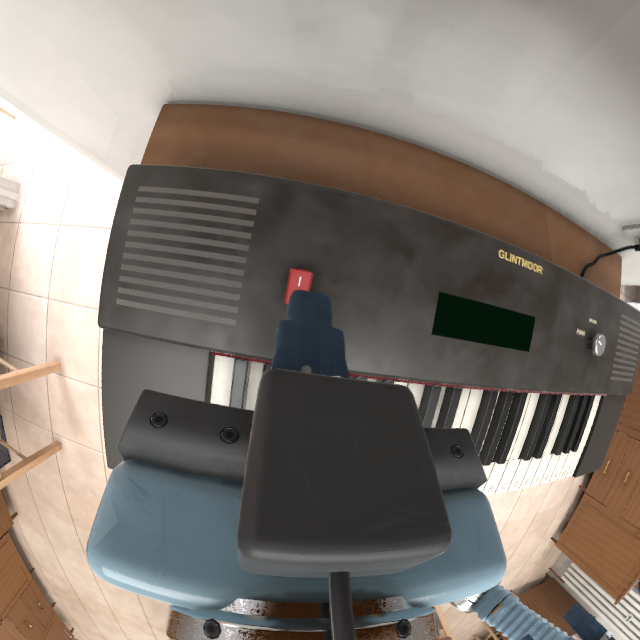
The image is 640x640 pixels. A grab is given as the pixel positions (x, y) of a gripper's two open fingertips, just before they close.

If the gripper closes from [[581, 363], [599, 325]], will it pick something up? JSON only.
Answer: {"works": true}

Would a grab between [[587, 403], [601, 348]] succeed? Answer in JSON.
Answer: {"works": false, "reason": "misses"}

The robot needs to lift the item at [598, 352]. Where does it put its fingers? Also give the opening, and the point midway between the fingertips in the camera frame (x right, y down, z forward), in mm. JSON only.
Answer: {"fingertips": [[587, 364], [593, 323]], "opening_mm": 49, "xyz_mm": [324, 29, 253]}

